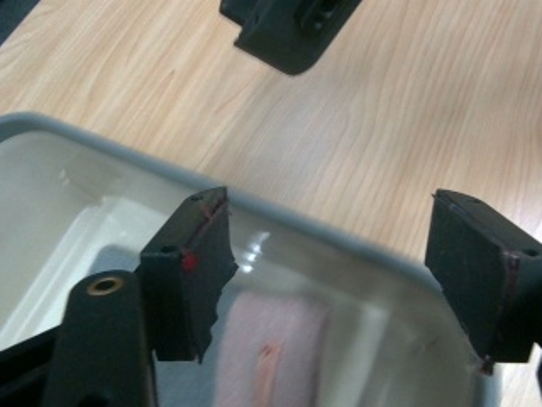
the pink cuff @ (271, 348) distance from viewpoint:
16.9 cm
point (344, 83)/point (136, 78) farther from lens:
point (136, 78)
camera depth of point (529, 77):
24.2 cm
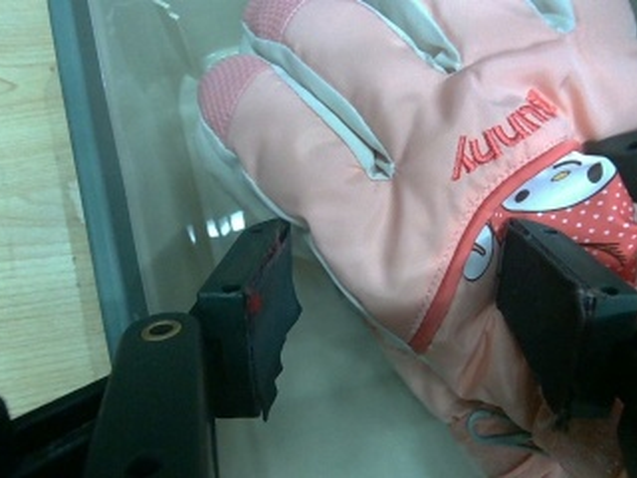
point (413, 327) distance from viewpoint:
9.5 cm
point (570, 413)/the pink winter glove @ (415, 162) farther from lens:
the pink winter glove @ (415, 162)
camera depth of point (309, 62):
9.2 cm
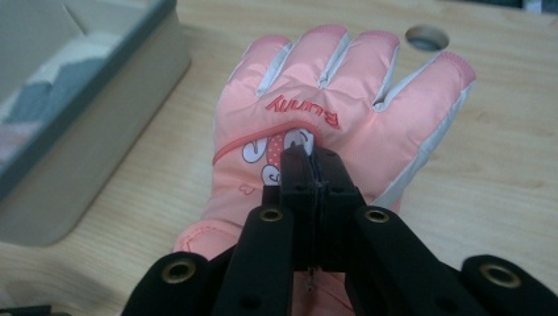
point (145, 78) distance from viewpoint:
26.5 cm
the grey bin @ (99, 132)/the pink glove @ (342, 92) farther from lens:
the grey bin
camera depth of point (154, 231):
23.8 cm
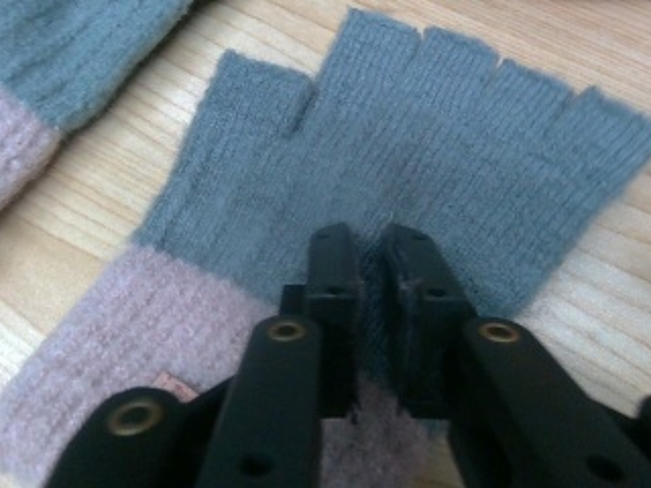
point (68, 202) distance from viewpoint:
12.5 cm
the pink cuff @ (192, 322)/point (580, 336) farther from lens:
point (580, 336)
camera depth of point (194, 322):
9.1 cm
